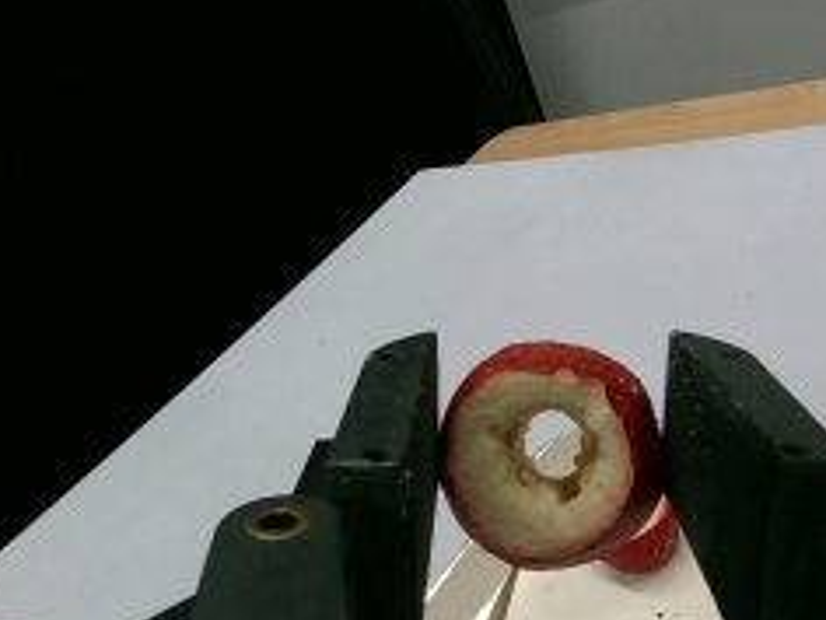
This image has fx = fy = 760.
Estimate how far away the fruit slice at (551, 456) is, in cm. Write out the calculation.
Real span: about 2.5 cm
Edge pixels: (551, 341), (551, 565)
Span in the image = 565 - 341 = 224 px
Depth = focal length * real span / span in the image = 760 * 2.5 / 224 = 8.5 cm
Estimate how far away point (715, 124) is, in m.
0.49
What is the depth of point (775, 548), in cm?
7.0
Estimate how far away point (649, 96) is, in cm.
163.8
